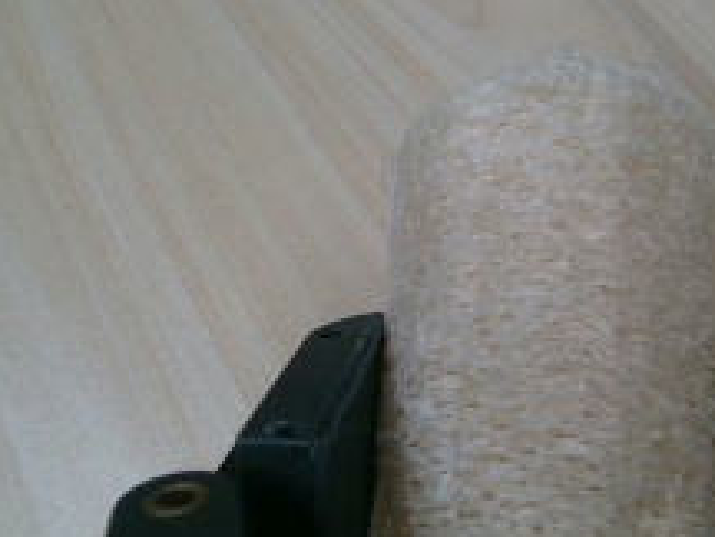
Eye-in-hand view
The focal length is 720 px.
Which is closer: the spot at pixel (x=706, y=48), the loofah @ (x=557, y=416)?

The loofah @ (x=557, y=416).

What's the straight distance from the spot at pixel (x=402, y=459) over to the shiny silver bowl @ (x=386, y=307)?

Not found.

